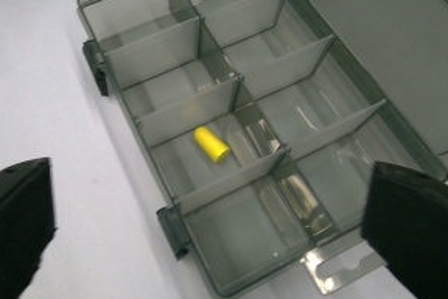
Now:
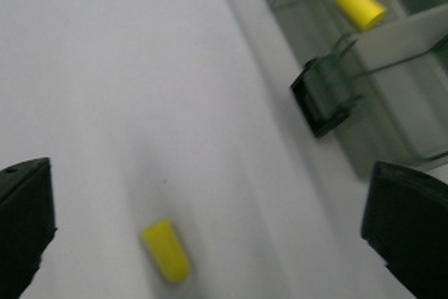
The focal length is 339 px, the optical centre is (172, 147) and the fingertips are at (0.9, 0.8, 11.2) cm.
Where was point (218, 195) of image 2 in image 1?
out of view
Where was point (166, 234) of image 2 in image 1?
out of view
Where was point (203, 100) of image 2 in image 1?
[93, 233]
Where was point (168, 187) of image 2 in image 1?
out of view
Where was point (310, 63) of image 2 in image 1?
[161, 210]
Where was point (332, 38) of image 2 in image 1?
[169, 193]
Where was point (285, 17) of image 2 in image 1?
[152, 161]
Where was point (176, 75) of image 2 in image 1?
[73, 213]
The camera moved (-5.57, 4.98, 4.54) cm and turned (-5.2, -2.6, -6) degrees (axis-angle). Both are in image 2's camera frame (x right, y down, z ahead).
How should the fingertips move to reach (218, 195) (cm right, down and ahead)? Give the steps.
In image 1: out of view, so can't triangulate
Depth ≈ 14.7 cm
Right of the camera = (x − centre x) × depth ÷ focal length = (218 − 172) × 14.7 ÷ 339 = 2.0 cm
Down from the camera = (y − centre y) × depth ÷ focal length = (195 − 147) × 14.7 ÷ 339 = 2.1 cm
Offset = (right, down, depth) − fingertips = (2.0, 2.1, 14.7) − (0.9, 0.8, 11.2) = (1.1, 1.3, 3.5) cm
Between the fingers? no
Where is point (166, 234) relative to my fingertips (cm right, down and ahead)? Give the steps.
In image 1: out of view, so can't triangulate
Depth ≈ 13.4 cm
Right of the camera = (x − centre x) × depth ÷ focal length = (166 − 172) × 13.4 ÷ 339 = -0.2 cm
Down from the camera = (y − centre y) × depth ÷ focal length = (234 − 147) × 13.4 ÷ 339 = 3.4 cm
Offset = (right, down, depth) − fingertips = (-0.2, 3.4, 13.4) − (0.9, 0.8, 11.2) = (-1.1, 2.6, 2.2) cm
Between the fingers? no
